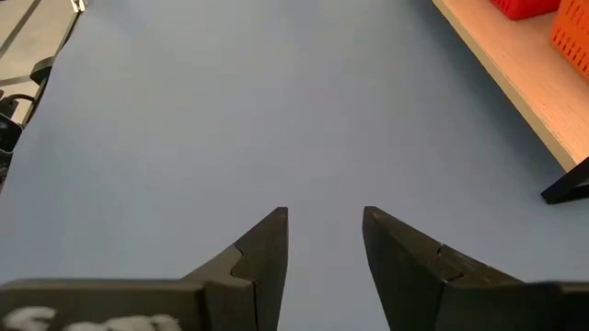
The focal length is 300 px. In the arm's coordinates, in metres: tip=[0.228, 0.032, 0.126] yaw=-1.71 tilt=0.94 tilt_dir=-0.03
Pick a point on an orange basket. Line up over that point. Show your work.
Orange basket: at (569, 37)
Where the gripper would land: (337, 291)
Error right in the image ≈ 0.211 m
Error up in the image ≈ 0.185 m
Image right, in the arm's axes = (cos(yaw), sin(yaw)) = (cos(-1.71), sin(-1.71)) = (-0.139, -0.990)
Image up, in the arm's axes = (-sin(yaw), cos(yaw)) = (0.990, -0.139)
Move = error right × image right + error up × image up = 0.211 × (-0.139, -0.990) + 0.185 × (0.990, -0.139) = (0.154, -0.235) m
Goal = tip + move = (0.228, 0.032) + (0.154, -0.235) = (0.382, -0.203) m
Distance to move = √(0.154² + (-0.235)²) = 0.281 m
Lined up before the move (within 0.02 m)? 0.281 ≥ 0.02, so no
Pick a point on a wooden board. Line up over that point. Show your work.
Wooden board: at (545, 87)
Where the gripper would land: (337, 291)
Error right in the image ≈ 0.189 m
Error up in the image ≈ 0.150 m
Image right, in the arm's axes = (cos(yaw), sin(yaw)) = (cos(-1.71), sin(-1.71)) = (-0.139, -0.990)
Image up, in the arm's axes = (-sin(yaw), cos(yaw)) = (0.990, -0.139)
Move = error right × image right + error up × image up = 0.189 × (-0.139, -0.990) + 0.150 × (0.990, -0.139) = (0.122, -0.208) m
Goal = tip + move = (0.228, 0.032) + (0.122, -0.208) = (0.350, -0.176) m
Distance to move = √(0.122² + (-0.208)²) = 0.241 m
Lined up before the move (within 0.02 m)? 0.241 ≥ 0.02, so no
